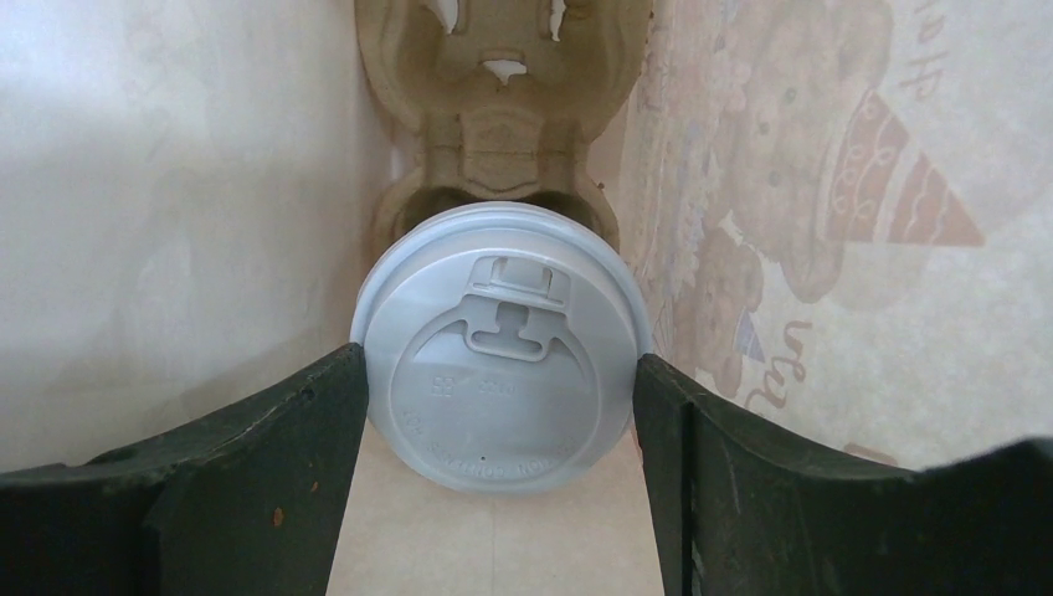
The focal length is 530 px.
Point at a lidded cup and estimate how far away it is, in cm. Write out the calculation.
Position in the image: (497, 424)
Edge pixels: (458, 489), (537, 208)
Size in the image = √((537 − 458)² + (489 − 208)²) = 292 px
True size ≈ 8.4 cm
Depth = focal length × true size ÷ size in the image = 530 × 8.4 ÷ 292 = 15.2 cm
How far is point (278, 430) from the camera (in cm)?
9.4
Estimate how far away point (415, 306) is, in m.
0.14
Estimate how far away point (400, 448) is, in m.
0.15
